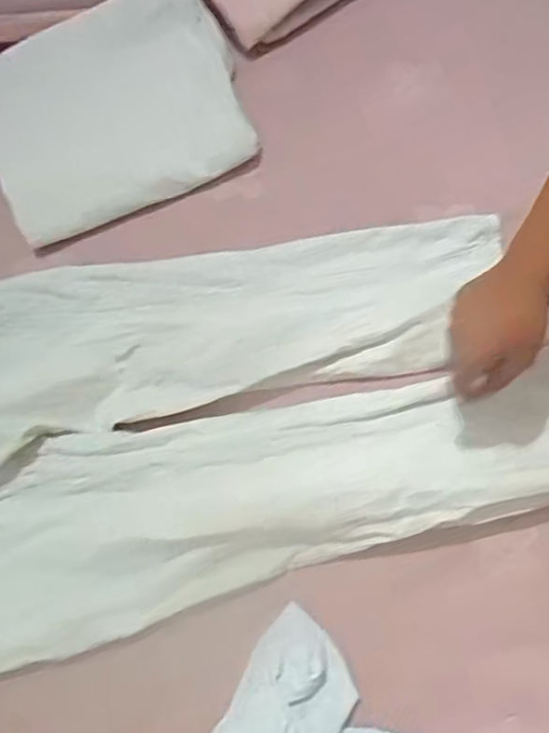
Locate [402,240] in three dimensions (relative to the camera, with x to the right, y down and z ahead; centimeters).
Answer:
(15.3, -14.4, 70.3)

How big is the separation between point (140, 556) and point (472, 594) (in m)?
0.330

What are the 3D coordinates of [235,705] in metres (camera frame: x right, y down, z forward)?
(-0.026, 0.313, 0.618)

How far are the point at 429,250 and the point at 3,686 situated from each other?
1.991ft

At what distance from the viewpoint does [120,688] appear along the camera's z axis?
2.129ft

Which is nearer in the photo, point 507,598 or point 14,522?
point 507,598

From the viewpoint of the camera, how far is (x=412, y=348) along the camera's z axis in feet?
2.153

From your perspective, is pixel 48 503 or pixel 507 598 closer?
pixel 507 598

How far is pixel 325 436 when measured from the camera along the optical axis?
65.4 centimetres

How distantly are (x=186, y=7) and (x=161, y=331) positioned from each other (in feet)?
1.273

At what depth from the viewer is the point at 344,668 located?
0.615 m

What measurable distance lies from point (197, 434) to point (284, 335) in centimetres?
13.8

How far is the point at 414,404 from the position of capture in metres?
0.636

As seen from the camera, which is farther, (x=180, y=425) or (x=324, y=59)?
(x=324, y=59)

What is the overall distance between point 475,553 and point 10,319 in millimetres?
552

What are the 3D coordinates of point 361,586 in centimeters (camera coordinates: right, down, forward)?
(9.4, 21.7, 63.0)

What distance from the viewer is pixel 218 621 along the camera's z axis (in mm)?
647

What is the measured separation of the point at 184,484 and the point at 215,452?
4.3cm

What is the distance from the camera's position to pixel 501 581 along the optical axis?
602 millimetres

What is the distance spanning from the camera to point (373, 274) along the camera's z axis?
70.4 cm

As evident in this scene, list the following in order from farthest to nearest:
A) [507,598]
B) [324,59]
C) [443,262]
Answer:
[324,59], [443,262], [507,598]

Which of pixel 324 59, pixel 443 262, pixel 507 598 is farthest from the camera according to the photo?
pixel 324 59

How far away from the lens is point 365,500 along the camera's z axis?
600mm
